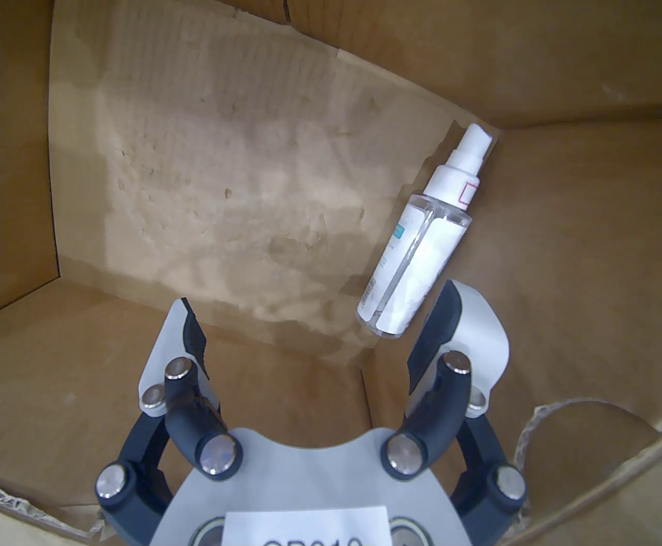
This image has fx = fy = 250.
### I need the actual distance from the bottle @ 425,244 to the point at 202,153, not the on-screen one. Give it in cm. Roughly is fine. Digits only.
16

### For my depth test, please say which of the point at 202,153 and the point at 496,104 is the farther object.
point at 202,153

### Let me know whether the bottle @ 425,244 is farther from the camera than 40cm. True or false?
False.

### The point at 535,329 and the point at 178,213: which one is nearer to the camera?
point at 535,329

